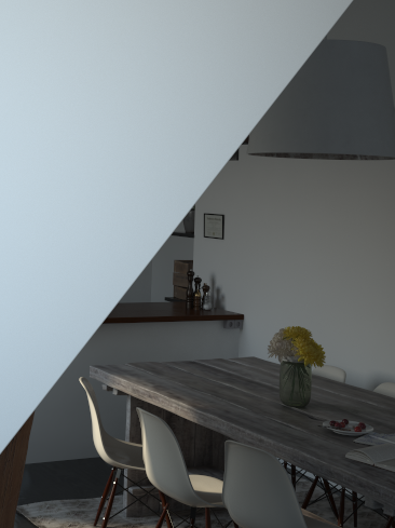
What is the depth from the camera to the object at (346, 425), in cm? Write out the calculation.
Edge pixels: (326, 425), (370, 429)
True size across the view ~ 18.4 cm
Apparent size = sqrt((370 - 326)**2 + (429 - 425)**2) = 44 px
Focal length ~ 960 px
Depth = focal length * true size / apparent size = 960 * 18.4 / 44 = 401.5 cm
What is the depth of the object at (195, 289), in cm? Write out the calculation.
Edge pixels: (190, 269), (190, 309)
True size across the view ~ 29.3 cm
Apparent size = 309 - 269 = 40 px
Depth = focal length * true size / apparent size = 960 * 29.3 / 40 = 703.2 cm
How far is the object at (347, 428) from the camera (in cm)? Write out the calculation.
Edge pixels: (321, 424), (373, 431)
True size across the view ~ 21.8 cm
Apparent size = sqrt((373 - 321)**2 + (431 - 424)**2) = 52 px
Depth = focal length * true size / apparent size = 960 * 21.8 / 52 = 402.5 cm
